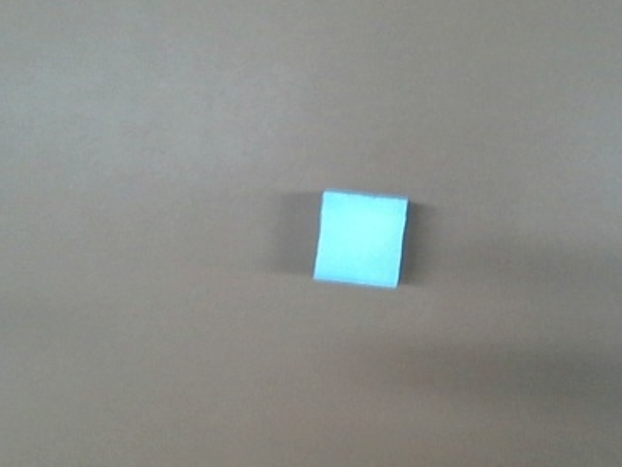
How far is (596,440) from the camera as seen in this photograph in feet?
1.600

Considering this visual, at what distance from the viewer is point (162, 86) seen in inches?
19.60

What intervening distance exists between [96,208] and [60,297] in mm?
79

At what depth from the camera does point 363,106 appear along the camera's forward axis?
1.601 feet

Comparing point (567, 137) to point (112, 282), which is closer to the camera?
point (567, 137)

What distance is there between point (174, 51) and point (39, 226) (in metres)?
0.176

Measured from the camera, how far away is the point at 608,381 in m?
0.485

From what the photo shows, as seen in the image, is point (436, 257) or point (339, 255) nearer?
point (339, 255)

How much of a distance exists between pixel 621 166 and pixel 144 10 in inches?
15.14

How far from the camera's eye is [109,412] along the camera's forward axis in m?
0.517

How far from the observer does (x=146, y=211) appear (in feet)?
1.656

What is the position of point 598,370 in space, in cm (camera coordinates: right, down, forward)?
(23.0, 10.9, 48.5)

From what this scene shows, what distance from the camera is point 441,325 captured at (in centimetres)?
49.3

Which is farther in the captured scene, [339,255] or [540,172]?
[540,172]

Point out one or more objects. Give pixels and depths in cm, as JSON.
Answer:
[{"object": "sky-blue cube", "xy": [363, 237], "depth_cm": 43.1}]

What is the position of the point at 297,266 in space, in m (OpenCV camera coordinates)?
(-0.011, 0.027, 0.498)

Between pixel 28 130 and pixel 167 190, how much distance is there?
120 mm

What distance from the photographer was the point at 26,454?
20.63 inches
